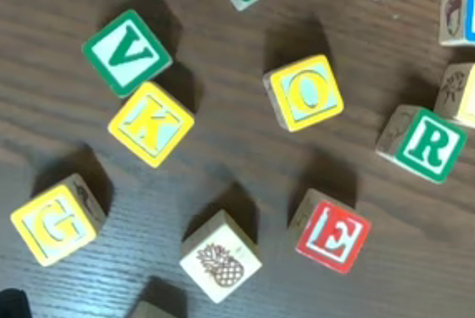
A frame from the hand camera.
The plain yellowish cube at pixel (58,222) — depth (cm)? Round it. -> Approx. 25 cm.
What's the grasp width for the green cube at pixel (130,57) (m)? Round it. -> Approx. 0.03 m.
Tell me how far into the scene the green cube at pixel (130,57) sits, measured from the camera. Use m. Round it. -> Approx. 0.25 m.
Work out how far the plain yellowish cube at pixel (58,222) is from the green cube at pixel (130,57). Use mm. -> Approx. 83 mm.
